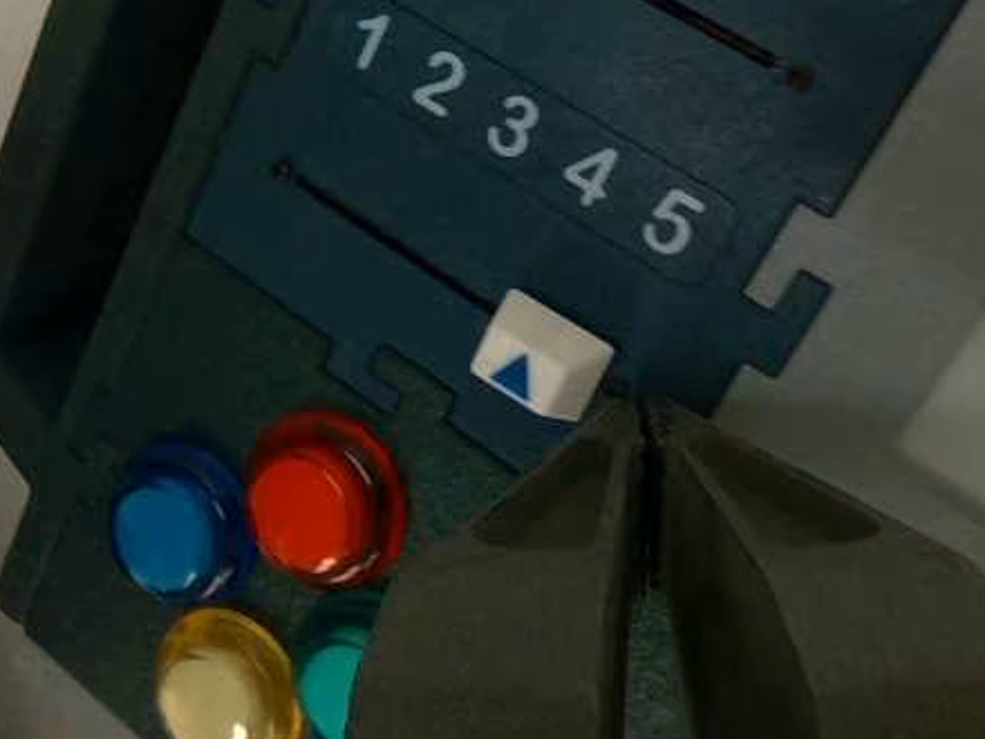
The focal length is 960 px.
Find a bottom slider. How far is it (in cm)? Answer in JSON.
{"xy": [538, 357], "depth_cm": 13.9}
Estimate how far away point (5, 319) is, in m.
0.194
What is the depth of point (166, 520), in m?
0.175
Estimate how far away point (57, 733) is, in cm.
32.3
